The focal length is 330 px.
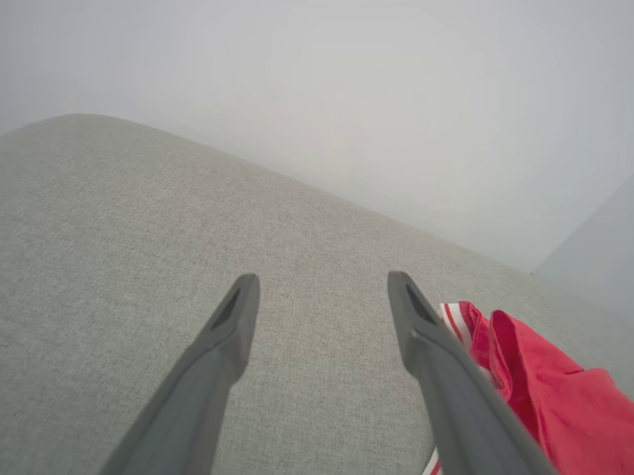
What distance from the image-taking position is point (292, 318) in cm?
26.2

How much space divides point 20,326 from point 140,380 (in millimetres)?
82

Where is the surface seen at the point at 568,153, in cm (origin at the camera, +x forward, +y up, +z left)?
(60.9, 16.8, -50.2)

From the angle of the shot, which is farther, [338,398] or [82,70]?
[82,70]

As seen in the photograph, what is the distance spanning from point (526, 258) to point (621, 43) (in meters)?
0.474

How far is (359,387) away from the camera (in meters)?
0.239

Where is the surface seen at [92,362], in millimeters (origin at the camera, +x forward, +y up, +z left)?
(198, -76, 136)

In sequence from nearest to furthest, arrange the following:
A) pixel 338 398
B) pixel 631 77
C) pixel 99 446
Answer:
pixel 99 446 → pixel 338 398 → pixel 631 77

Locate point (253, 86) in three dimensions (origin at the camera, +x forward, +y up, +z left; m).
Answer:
(0.568, 0.271, 0.112)

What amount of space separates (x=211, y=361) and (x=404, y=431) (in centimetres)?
20.6

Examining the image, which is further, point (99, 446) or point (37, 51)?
point (37, 51)

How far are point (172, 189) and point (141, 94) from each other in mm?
366

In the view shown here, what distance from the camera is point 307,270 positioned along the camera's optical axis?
306 millimetres

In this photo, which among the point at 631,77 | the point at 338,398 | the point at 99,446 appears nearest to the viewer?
the point at 99,446

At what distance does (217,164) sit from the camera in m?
0.409

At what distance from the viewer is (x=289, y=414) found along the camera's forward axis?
0.701 ft

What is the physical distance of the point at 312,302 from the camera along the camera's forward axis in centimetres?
28.0

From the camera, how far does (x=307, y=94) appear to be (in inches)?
22.61

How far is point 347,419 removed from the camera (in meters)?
0.222

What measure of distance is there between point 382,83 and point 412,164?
0.563ft

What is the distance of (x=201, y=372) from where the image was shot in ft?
0.235

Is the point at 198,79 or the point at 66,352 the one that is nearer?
the point at 66,352

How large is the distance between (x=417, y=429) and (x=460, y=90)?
1.801 feet
